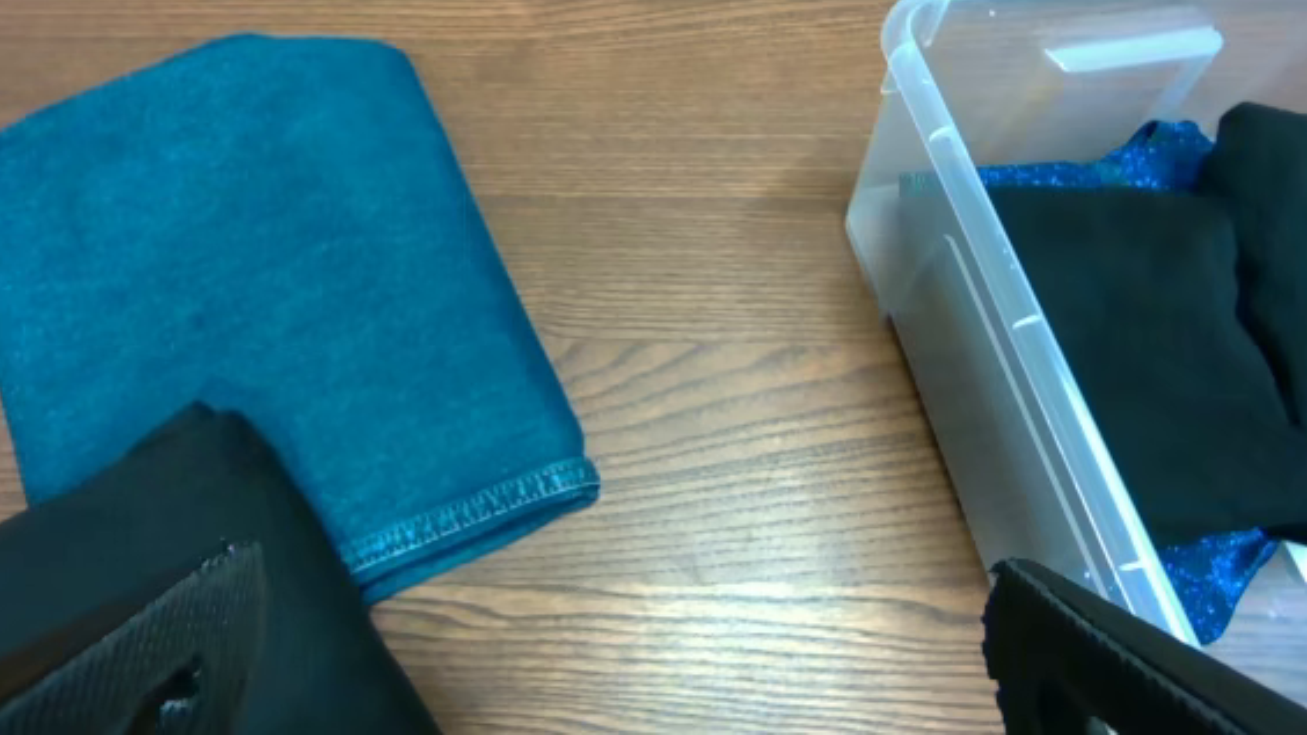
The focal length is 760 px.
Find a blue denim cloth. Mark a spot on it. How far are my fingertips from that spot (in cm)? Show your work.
Where the fingertips would meet: pixel (614, 586), depth ≈ 9.5 cm
Blue denim cloth: pixel (230, 249), depth ≈ 35.0 cm
Ahead = object depth − fingertip depth = 35.0 − 9.5 = 25.5 cm
Right of the fingertips ≈ -18.2 cm
Down from the fingertips ≈ -6.7 cm
Total distance = √(ahead² + right² + down²) = √(25.5² + (-18.2)² + (-6.7)²) = 32.0 cm
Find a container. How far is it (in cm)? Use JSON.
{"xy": [1039, 61], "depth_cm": 33.9}
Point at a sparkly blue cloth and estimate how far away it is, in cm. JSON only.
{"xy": [1213, 564], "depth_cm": 29.5}
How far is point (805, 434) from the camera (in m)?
0.373
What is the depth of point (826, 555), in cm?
34.9
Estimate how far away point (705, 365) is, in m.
0.388
